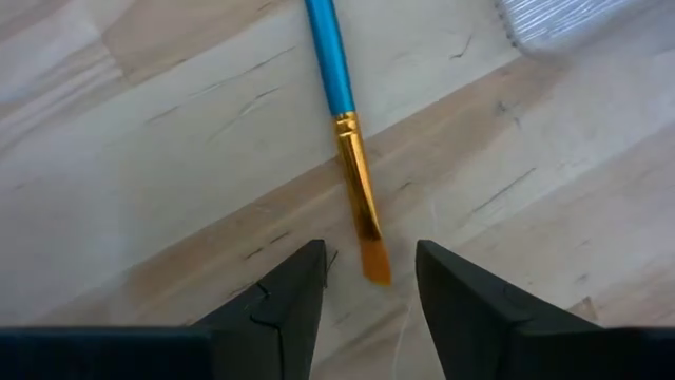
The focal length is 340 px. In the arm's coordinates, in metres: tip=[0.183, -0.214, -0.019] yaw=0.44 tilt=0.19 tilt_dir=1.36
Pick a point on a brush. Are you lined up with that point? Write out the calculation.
Brush: pixel (324, 24)
Where the gripper would land: (372, 252)
Error right in the image ≈ -0.014 m
Error up in the image ≈ 0.066 m
Image right, in the arm's axes = (cos(yaw), sin(yaw)) = (cos(0.44), sin(0.44)) = (0.905, 0.426)
Image up, in the arm's axes = (-sin(yaw), cos(yaw)) = (-0.426, 0.905)
Move = error right × image right + error up × image up = -0.014 × (0.905, 0.426) + 0.066 × (-0.426, 0.905) = (-0.041, 0.054) m
Goal = tip + move = (0.183, -0.214) + (-0.041, 0.054) = (0.142, -0.160) m
Length of the move = √((-0.041)² + 0.054²) = 0.068 m
Lined up (within 0.02 m)? 0.068 ≥ 0.02, so no
